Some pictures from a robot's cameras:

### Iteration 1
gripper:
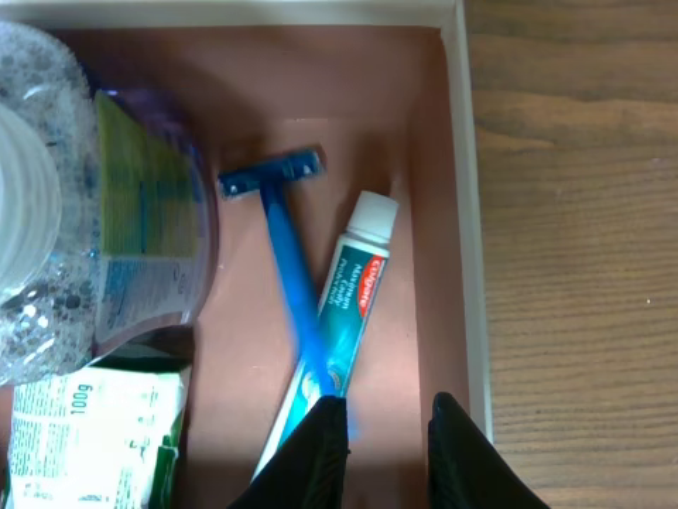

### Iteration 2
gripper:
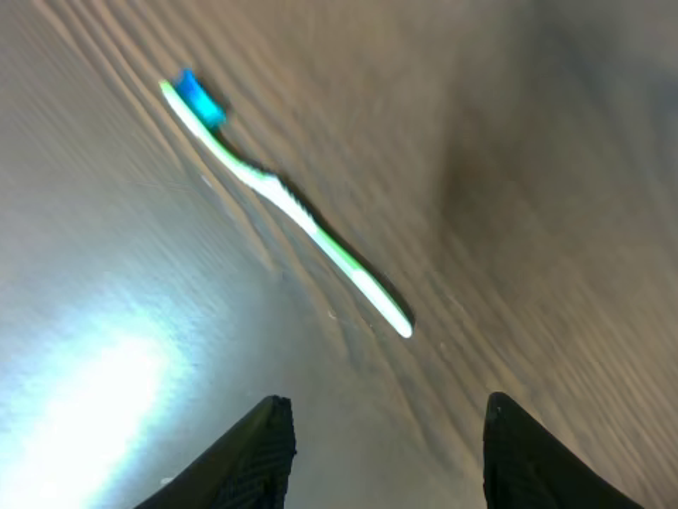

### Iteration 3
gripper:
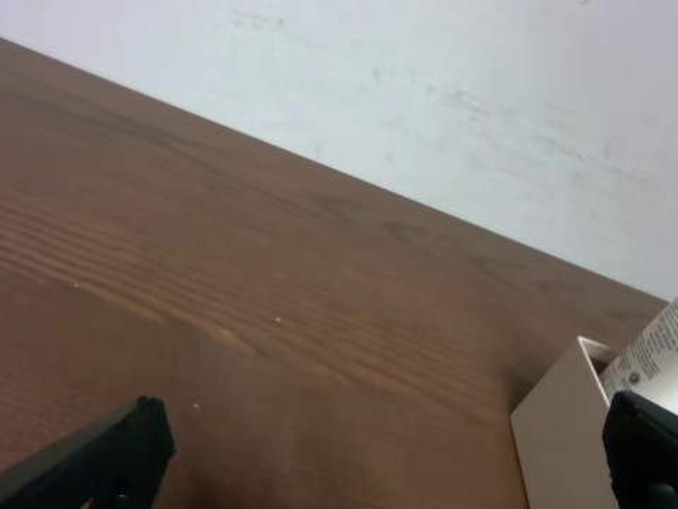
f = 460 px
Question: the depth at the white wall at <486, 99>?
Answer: Somewhere near 54.2 cm.

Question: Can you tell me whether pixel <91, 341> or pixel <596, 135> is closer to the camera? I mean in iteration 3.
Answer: It looks like pixel <91, 341> is nearer.

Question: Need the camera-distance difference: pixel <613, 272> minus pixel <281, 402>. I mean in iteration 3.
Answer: Something like 34.5 cm.

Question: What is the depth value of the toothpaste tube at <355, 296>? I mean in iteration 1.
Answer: The toothpaste tube at <355, 296> sits about 17.6 cm away.

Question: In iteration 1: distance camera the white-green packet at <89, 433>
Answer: Close to 16.6 cm.

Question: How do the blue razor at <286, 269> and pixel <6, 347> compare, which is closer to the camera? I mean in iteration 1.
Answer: Pretty sure it's pixel <6, 347>.

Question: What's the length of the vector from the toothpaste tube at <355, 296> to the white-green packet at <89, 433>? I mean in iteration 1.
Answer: That's roughly 10.5 cm.

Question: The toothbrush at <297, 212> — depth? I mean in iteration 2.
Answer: The camera is 25.7 cm from the toothbrush at <297, 212>.

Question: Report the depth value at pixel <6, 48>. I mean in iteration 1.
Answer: About 10.1 cm from the camera.

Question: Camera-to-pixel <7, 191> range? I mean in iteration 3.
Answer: Around 37.1 cm.

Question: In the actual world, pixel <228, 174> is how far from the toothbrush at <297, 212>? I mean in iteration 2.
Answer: It's about 4.3 cm.

